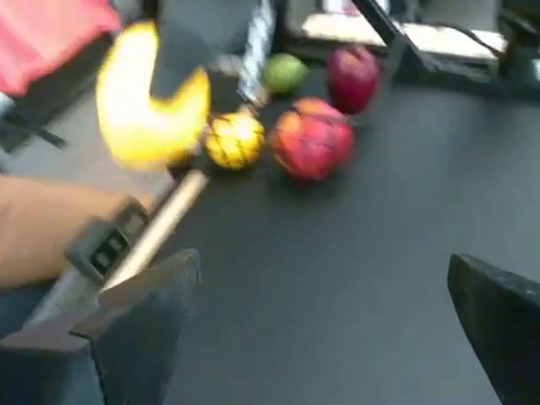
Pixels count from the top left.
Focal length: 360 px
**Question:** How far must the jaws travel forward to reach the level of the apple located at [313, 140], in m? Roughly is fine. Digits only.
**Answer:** 0.29

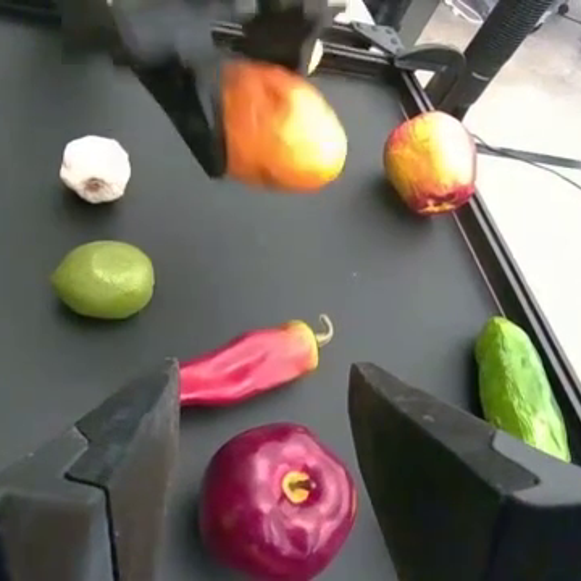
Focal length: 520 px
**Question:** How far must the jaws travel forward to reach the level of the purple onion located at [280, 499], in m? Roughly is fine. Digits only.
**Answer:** 0.08

